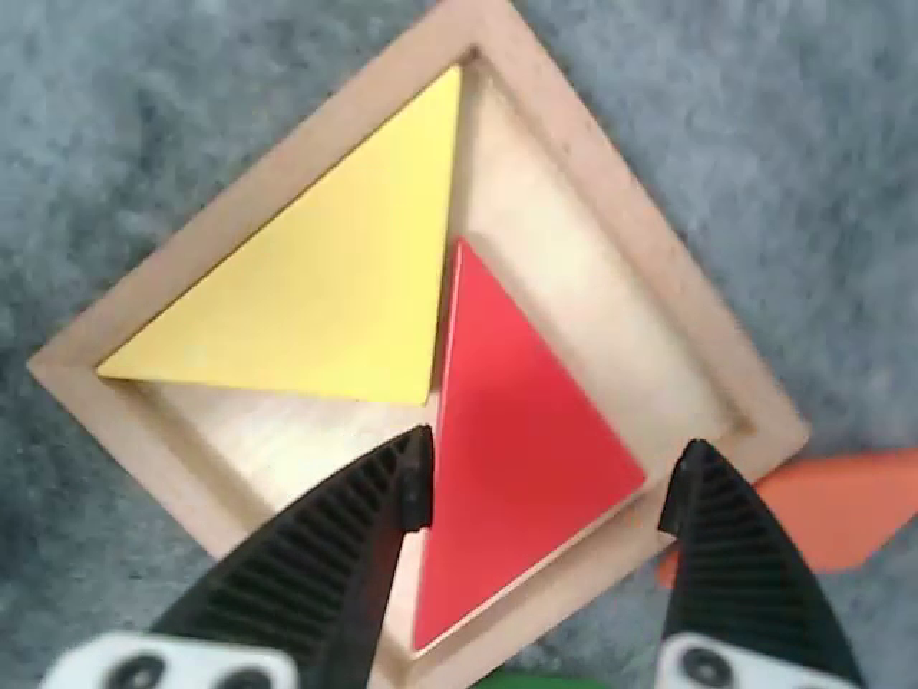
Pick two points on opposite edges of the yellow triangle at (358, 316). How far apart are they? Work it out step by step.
Real span ≈ 4.9 cm
Endpoints: (275, 218), (427, 396)
Apparent span = √((427 − 275)² + (396 − 218)²) = 234 px
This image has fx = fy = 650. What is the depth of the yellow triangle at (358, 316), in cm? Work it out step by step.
Depth = focal length × real span / apparent span = 650 × 4.9 / 234 = 13.6 cm
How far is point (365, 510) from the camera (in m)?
0.102
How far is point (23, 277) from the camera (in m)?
0.141
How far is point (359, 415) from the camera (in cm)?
15.2
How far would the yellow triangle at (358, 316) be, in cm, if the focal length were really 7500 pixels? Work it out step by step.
Depth = focal length × real span / apparent span = 7500 × 4.9 / 234 = 157.1 cm
